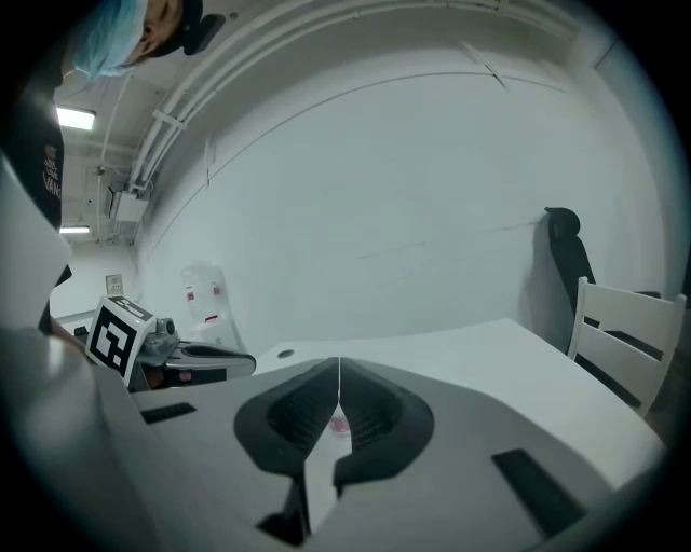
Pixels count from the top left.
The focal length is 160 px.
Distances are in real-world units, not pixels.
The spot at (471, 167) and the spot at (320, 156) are 0.79 m apart.
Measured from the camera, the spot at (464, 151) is 0.58 m away.
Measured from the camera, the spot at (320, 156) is 0.80 m away.
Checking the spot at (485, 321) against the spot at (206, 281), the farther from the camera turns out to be the spot at (206, 281).
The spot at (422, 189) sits 0.67 m from the camera.
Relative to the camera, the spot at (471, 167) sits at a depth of 0.58 m.
